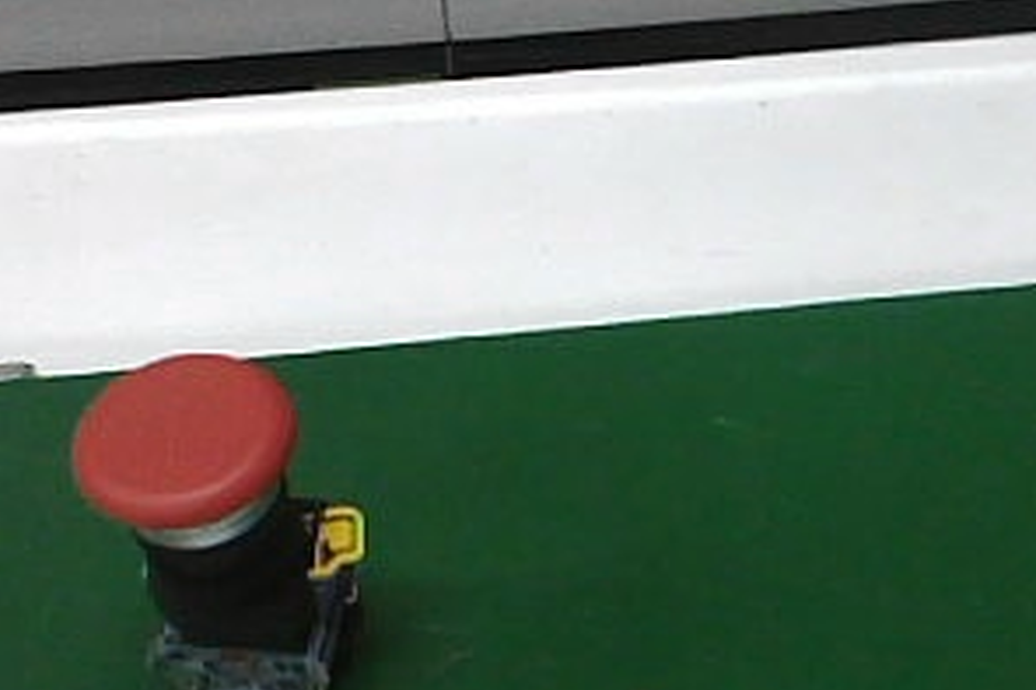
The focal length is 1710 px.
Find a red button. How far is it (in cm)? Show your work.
Location: (187, 436)
Endpoints: (75, 441), (295, 441)
Size in pixels = 295 − 75 = 220 px
Real size ≈ 3.9 cm
Distance from the camera = focal length × real size / size in pixels = 1710 × 3.9 / 220 = 30.3 cm
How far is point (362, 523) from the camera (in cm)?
37.4
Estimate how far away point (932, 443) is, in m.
0.385
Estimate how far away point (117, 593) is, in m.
0.365
